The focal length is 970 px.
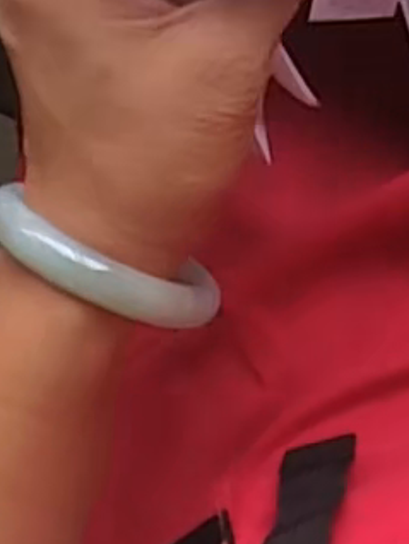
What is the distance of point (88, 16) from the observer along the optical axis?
0.231m

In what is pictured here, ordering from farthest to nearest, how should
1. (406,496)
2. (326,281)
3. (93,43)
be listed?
(326,281) > (406,496) > (93,43)

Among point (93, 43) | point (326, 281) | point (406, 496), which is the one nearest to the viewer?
point (93, 43)

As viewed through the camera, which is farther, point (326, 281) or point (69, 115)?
point (326, 281)

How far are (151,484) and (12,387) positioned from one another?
0.352 ft

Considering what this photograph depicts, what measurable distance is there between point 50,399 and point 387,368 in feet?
0.400

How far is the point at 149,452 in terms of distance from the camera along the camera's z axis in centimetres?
36.0

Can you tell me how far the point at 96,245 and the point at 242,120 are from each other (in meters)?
0.049

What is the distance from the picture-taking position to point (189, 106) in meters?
0.237

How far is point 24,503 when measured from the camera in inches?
11.12

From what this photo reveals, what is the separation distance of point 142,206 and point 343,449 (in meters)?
0.116

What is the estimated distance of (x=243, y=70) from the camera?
9.34 inches

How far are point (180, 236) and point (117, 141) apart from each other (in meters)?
0.030

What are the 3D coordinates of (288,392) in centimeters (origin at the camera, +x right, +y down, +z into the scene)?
(2.9, 4.2, 34.1)

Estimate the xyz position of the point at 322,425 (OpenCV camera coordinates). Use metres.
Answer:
(0.040, 0.052, 0.329)

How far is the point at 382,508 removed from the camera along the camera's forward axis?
28.1cm

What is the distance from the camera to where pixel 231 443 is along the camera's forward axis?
34.4cm

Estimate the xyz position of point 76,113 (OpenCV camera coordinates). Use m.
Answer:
(-0.031, -0.039, 0.239)

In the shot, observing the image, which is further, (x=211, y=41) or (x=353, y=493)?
(x=353, y=493)

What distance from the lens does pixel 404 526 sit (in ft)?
0.888

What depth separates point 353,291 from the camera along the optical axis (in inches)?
13.62

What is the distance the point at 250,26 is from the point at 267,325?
0.451 feet

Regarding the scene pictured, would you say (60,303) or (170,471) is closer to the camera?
(60,303)
